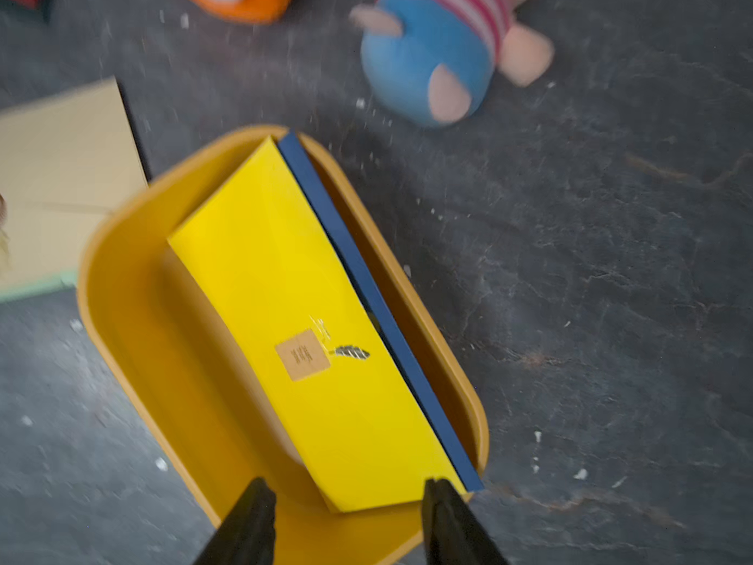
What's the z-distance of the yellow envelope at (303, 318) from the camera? roughly 8.7 in
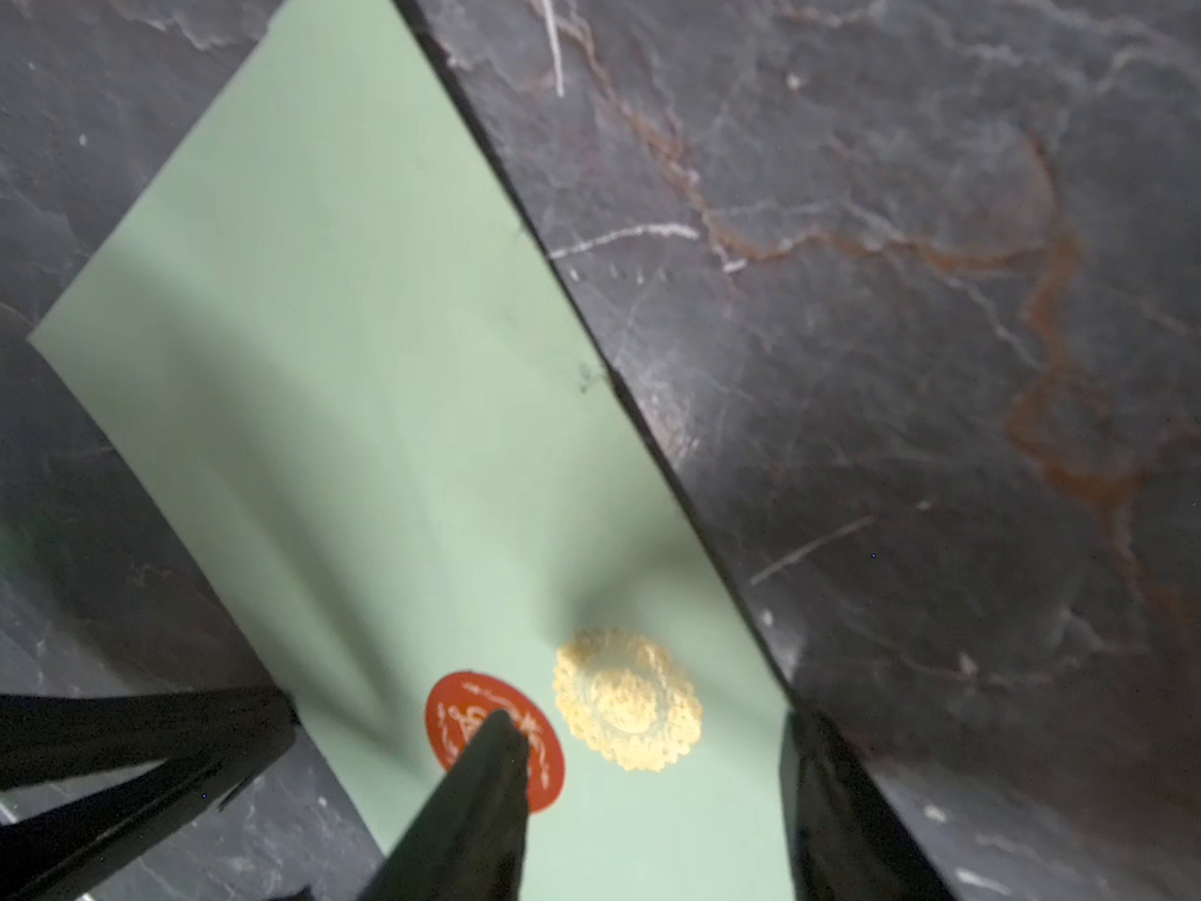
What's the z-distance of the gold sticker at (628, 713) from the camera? roughly 4.1 in
